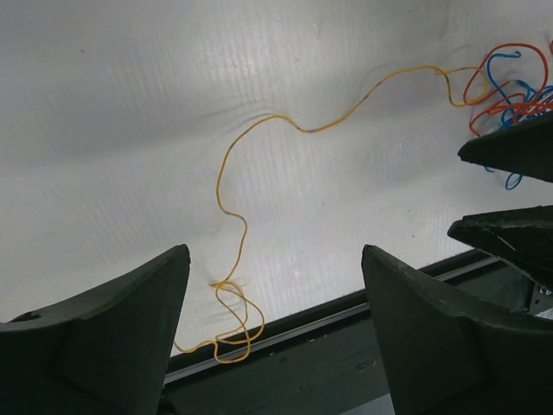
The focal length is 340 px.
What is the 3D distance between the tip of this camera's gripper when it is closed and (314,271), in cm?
15.2

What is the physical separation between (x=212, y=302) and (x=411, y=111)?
21.5 cm

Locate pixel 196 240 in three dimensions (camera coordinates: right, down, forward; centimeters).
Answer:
(-6.0, 2.0, 24.7)

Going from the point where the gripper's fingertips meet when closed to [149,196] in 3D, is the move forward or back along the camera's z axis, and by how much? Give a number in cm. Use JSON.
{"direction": "forward", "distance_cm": 7.4}

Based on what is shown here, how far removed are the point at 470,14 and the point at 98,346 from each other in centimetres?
29.1

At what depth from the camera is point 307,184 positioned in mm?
254

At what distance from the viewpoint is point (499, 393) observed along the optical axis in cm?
6.0

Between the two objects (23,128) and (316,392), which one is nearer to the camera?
(23,128)

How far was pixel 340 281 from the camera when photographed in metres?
0.307

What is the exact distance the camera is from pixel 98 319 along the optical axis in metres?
0.075

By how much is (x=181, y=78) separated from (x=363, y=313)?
0.267 m

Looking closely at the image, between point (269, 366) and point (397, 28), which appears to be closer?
point (397, 28)

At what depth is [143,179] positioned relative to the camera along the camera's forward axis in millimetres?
217

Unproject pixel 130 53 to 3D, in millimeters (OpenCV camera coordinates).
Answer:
(-82, -88, 186)

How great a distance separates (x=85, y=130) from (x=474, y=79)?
27.7cm

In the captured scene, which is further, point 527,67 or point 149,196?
point 527,67

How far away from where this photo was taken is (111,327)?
0.263ft

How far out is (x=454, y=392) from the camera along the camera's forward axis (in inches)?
2.81

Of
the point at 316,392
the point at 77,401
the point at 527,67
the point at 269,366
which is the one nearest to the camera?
the point at 77,401

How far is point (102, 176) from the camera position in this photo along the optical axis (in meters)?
0.209

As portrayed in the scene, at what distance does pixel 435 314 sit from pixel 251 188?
177 millimetres

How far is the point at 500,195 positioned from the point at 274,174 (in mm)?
230

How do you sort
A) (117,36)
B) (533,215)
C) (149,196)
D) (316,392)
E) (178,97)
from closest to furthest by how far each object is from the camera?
(533,215), (117,36), (178,97), (149,196), (316,392)

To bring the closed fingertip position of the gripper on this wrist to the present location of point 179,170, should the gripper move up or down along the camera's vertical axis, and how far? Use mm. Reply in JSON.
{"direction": "up", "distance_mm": 45}

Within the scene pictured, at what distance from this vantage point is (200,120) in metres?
0.213

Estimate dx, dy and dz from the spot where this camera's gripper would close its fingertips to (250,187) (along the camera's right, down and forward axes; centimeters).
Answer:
(-1.9, -3.5, 9.2)

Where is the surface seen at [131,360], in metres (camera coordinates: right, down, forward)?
(-0.040, 0.040, 0.091)
